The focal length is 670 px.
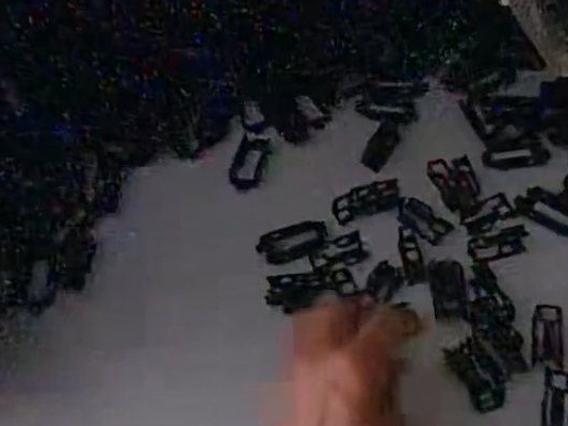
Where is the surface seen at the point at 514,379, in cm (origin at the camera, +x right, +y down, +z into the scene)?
(13.9, 10.1, 39.6)

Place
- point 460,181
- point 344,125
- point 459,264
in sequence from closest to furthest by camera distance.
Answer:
point 459,264 → point 460,181 → point 344,125

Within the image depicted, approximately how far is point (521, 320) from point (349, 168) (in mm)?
183

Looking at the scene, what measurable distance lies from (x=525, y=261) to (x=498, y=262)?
19 millimetres

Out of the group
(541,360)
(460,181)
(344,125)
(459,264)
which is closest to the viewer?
(541,360)

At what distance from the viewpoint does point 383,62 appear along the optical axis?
560 millimetres

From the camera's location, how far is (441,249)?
1.503 feet

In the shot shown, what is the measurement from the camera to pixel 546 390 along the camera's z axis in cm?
38.8

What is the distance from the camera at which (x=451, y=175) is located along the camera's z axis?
49.5 cm

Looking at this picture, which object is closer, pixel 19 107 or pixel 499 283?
pixel 499 283

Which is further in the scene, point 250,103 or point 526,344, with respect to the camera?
point 250,103

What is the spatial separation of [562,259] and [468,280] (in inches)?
2.61

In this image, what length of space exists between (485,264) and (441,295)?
0.125 feet

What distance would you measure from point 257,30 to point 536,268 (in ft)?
0.966

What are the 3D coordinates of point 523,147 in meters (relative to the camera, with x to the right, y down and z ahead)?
(0.182, -0.050, 0.497)

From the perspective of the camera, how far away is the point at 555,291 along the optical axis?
42.4 cm

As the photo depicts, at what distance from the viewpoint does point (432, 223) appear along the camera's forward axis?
0.472m

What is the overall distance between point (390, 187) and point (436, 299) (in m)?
0.098

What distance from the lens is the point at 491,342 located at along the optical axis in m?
0.410

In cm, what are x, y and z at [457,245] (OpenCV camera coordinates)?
(12.0, 2.3, 45.7)

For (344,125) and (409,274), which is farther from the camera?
(344,125)

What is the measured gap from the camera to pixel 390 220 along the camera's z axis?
48.0 cm

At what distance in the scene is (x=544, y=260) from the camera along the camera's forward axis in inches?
17.31
